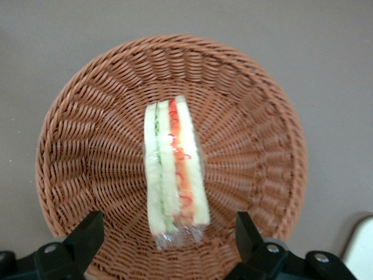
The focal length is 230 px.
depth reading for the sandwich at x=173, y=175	0.185 m
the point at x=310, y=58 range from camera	0.303 m
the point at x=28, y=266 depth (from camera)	0.098 m
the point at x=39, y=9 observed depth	0.281 m
